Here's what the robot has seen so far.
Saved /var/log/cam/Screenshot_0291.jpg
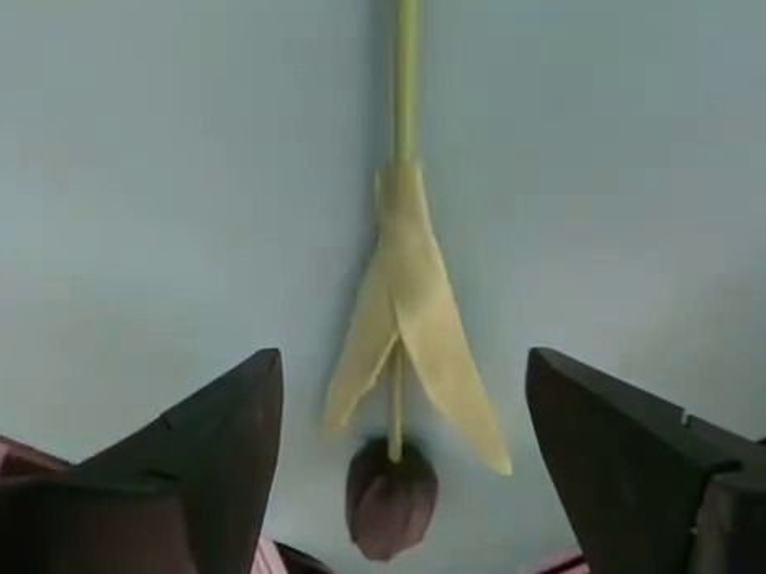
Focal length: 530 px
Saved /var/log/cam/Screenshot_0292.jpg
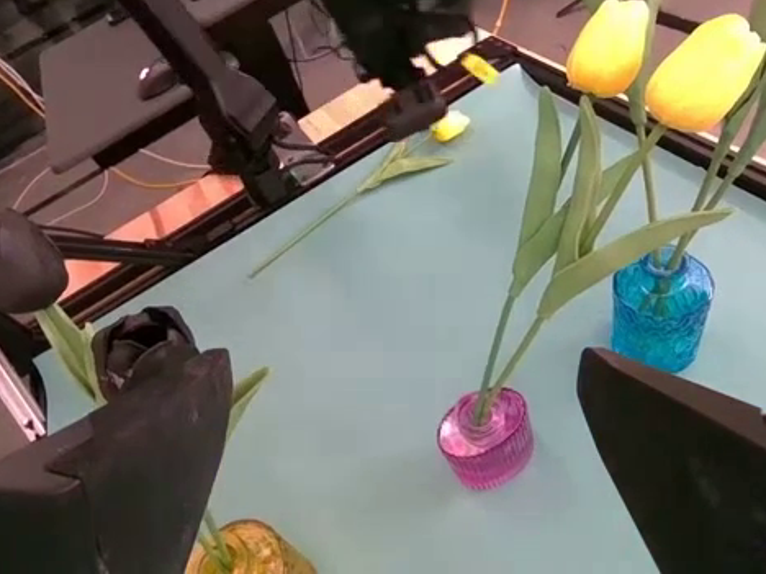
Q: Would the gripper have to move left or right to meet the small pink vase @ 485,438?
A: right
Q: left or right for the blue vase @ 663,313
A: right
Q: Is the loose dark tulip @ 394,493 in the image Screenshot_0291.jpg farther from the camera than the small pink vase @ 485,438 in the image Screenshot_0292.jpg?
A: no
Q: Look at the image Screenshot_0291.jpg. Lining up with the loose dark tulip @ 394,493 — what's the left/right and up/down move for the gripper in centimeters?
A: left 0.0 centimetres; down 9.6 centimetres
